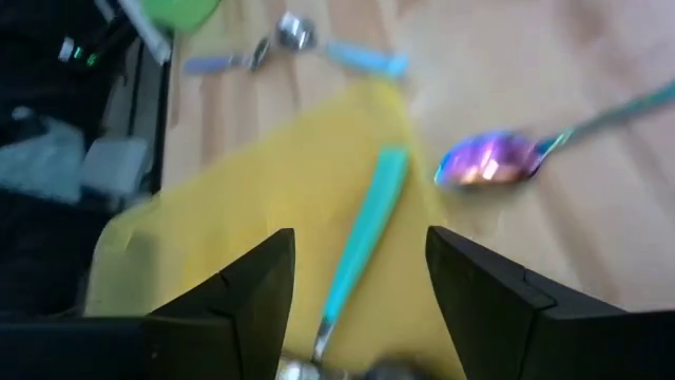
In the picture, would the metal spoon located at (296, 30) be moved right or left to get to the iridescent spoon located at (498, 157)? right
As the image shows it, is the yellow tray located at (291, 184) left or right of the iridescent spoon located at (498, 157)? left
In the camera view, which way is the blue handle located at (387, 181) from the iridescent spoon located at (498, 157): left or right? left
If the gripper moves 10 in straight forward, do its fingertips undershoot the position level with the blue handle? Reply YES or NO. NO
